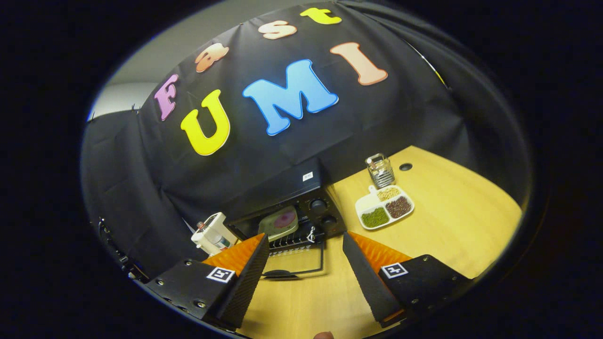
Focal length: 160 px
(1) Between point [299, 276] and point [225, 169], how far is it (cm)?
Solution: 65.1 centimetres.
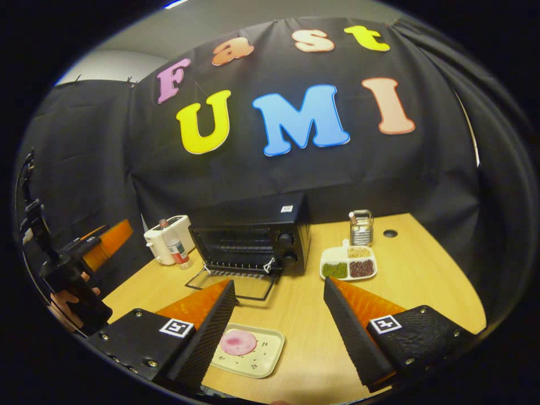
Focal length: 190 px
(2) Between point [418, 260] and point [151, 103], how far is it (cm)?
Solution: 157.3 centimetres.
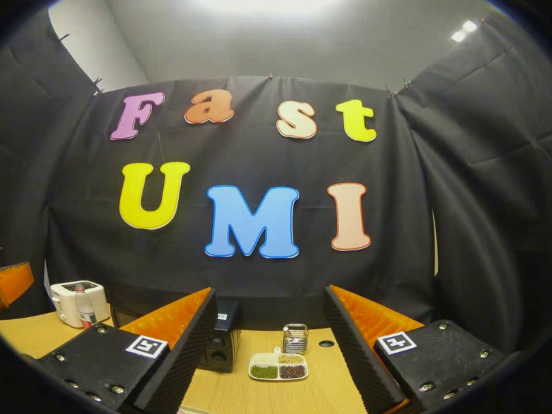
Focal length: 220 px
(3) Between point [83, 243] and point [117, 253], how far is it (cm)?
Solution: 24.1 centimetres.
